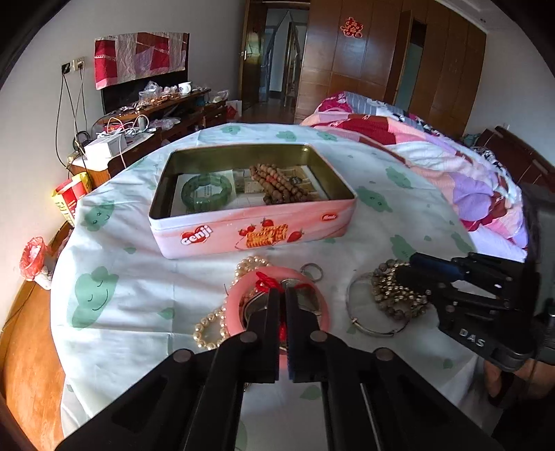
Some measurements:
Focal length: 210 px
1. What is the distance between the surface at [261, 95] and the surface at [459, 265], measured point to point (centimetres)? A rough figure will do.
roughly 436 cm
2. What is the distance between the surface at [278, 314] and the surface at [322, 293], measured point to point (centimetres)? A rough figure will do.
roughly 9 cm
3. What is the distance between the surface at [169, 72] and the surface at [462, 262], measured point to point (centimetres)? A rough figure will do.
roughly 190 cm
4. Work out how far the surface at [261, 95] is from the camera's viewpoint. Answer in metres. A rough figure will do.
roughly 3.44 m
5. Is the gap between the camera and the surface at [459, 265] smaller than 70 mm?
no
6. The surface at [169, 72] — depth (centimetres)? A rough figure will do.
roughly 109 cm
